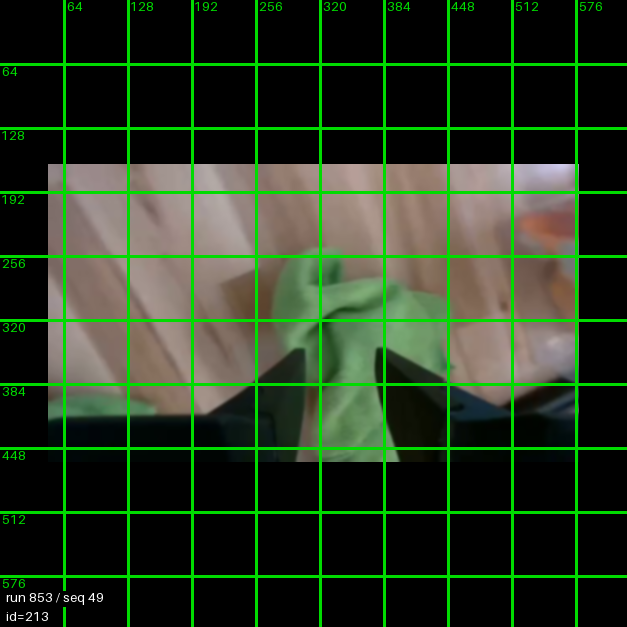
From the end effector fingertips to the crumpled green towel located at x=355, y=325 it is 0.06 meters.
